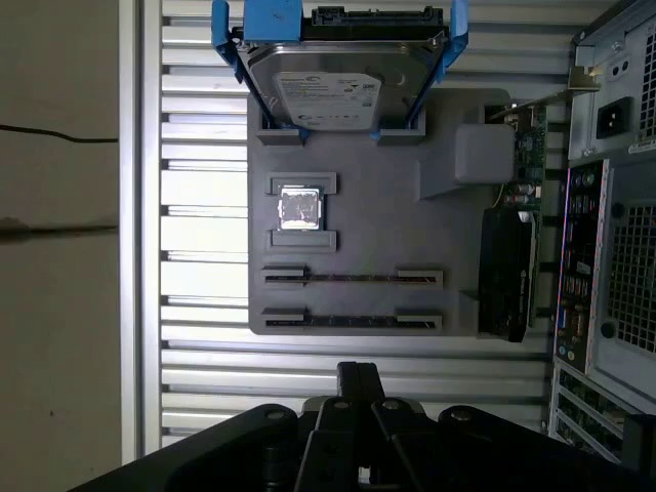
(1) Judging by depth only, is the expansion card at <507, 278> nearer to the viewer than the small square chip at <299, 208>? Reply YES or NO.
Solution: YES
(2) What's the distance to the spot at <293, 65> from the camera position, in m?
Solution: 0.203 m
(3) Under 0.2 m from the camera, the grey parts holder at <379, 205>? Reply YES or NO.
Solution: NO
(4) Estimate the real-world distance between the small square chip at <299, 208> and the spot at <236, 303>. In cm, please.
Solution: 10.1 cm
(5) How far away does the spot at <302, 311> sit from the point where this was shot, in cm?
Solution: 34.0 cm
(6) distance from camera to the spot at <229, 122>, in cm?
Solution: 34.1 cm
